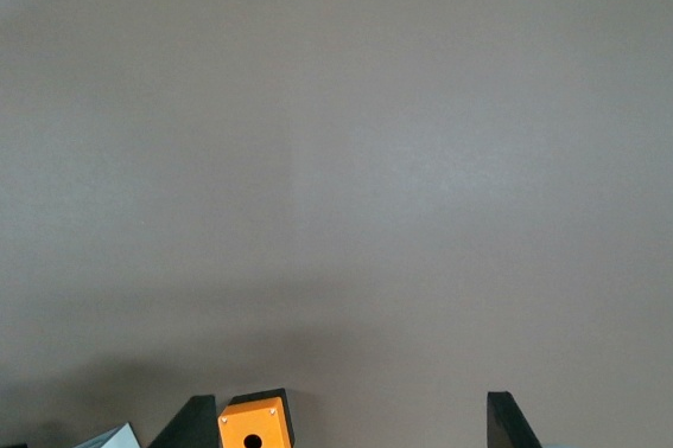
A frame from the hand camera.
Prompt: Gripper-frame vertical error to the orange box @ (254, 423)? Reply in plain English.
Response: The gripper should go 21.4 centimetres down.

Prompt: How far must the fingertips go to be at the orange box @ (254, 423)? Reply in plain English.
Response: Around 44.7 centimetres to the orange box @ (254, 423).

